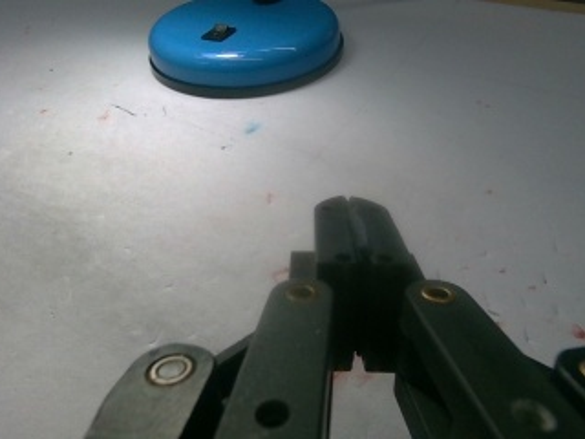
Tell me the distance between the camera and the point at (361, 262).
Answer: 7.4 cm.
For this image, determine the depth of the point at (419, 112).
Answer: 23.1 cm.
Along the optical axis, what's the offset from the point at (362, 258) to the point at (191, 205)?
Answer: 11.2 cm.
Distance of the point at (231, 77) from the lens?
Answer: 24.9 cm.
